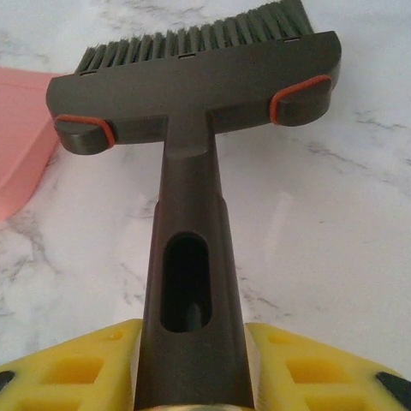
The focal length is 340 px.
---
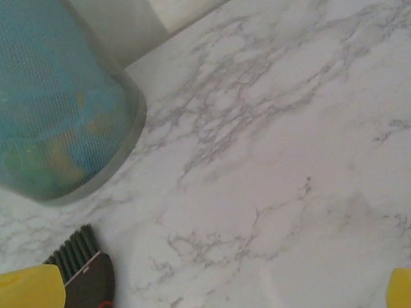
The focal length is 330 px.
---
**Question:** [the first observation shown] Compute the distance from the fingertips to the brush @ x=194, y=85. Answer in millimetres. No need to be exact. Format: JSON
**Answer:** {"result_mm": 111}

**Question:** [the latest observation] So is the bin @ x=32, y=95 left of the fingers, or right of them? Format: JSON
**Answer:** {"result": "left"}

